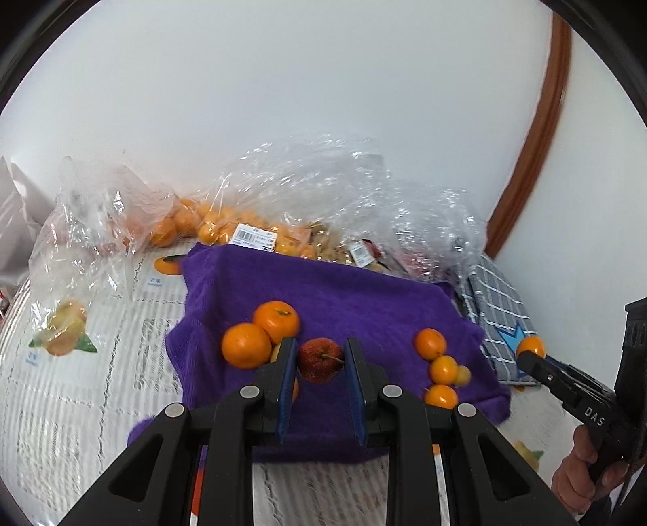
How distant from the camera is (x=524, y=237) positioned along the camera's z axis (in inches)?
20.51

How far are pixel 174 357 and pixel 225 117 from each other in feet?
1.098

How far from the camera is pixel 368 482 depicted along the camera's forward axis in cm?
14.8

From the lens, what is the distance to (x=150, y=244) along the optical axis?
25.9 cm

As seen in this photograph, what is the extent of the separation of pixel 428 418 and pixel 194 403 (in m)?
0.135

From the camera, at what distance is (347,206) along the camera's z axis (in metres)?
0.381

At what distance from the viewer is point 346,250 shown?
0.355 metres

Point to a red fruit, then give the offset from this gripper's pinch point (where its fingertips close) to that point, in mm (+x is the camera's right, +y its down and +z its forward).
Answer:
(320, 360), offset (0, 1, -25)

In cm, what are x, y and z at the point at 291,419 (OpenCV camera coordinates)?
(-2.3, 10.8, 17.2)

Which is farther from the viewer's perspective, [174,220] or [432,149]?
[432,149]

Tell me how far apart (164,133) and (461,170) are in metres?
0.602

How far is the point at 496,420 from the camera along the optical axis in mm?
208

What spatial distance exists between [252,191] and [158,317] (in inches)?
8.43

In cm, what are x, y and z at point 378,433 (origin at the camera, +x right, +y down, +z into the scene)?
(1.8, 4.8, 6.5)

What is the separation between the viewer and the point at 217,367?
173 mm

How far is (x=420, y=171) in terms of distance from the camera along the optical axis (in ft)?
1.484

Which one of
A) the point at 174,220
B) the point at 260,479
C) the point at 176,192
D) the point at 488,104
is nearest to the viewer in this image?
the point at 260,479

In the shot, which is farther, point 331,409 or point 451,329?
point 451,329
